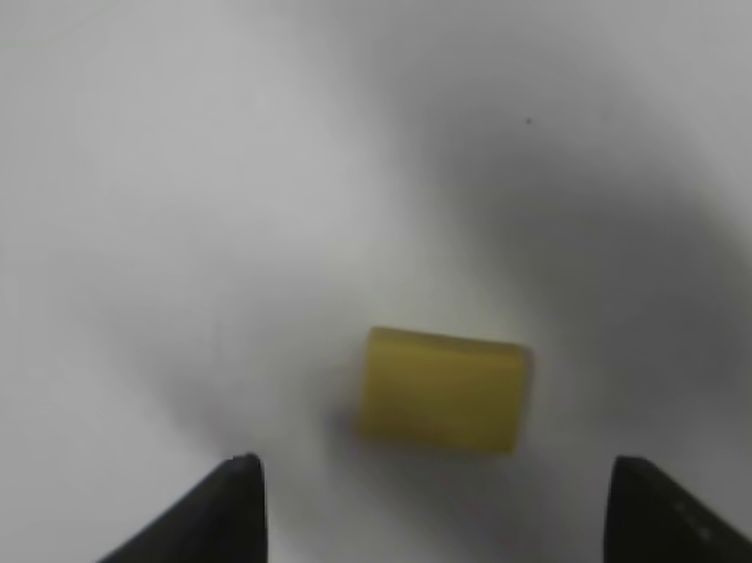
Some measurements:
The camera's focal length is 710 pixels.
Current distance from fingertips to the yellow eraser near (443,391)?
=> 0.027 m.
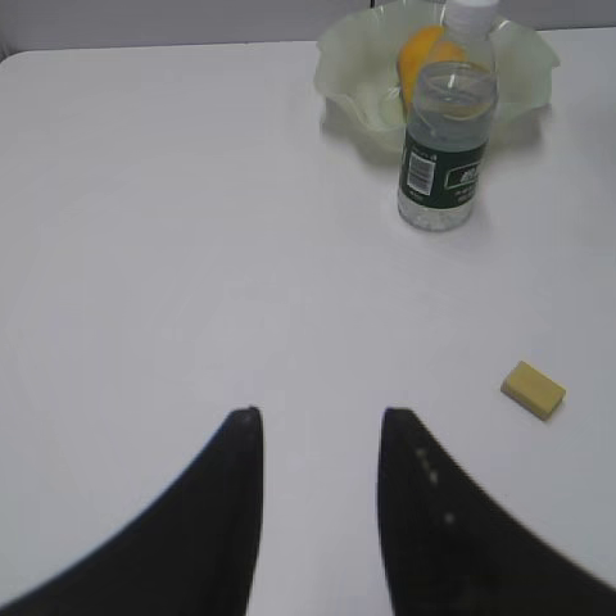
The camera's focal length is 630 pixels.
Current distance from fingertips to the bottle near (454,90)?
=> 0.345 m.
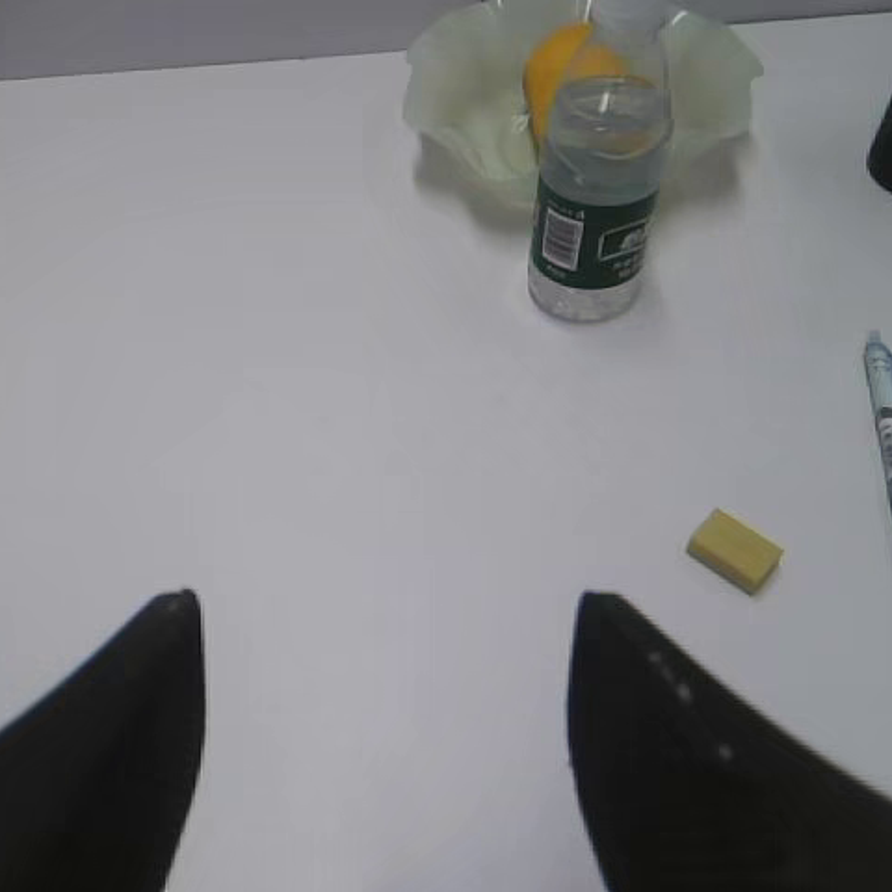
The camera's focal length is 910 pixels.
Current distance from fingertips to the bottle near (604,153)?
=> 0.348 m.
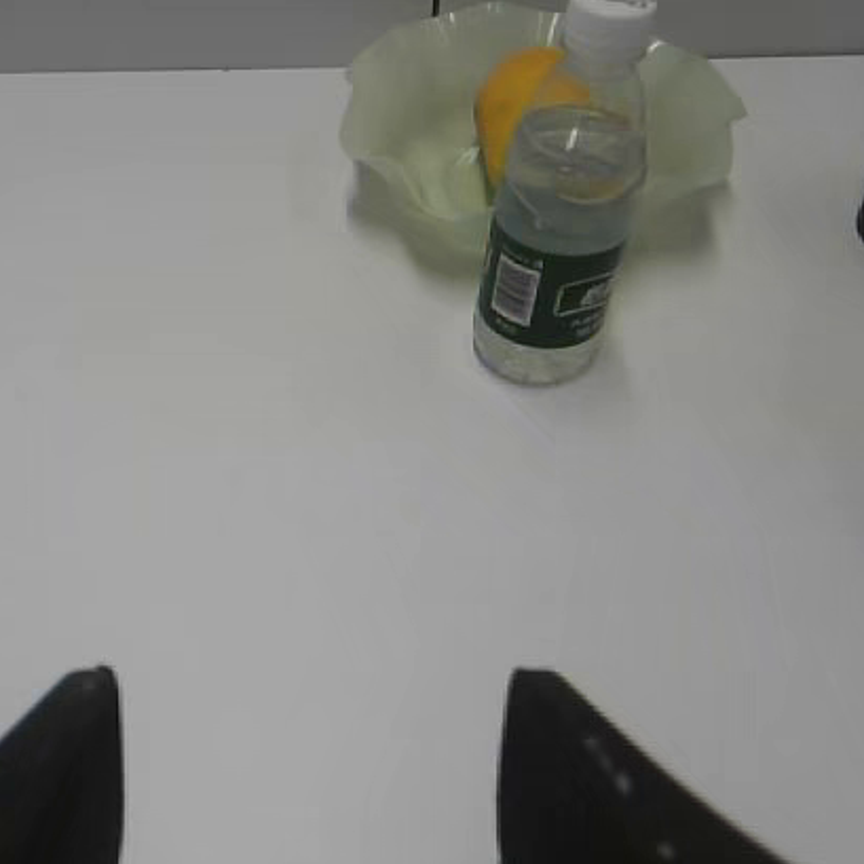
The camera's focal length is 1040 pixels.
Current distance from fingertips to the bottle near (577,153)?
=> 0.344 m.
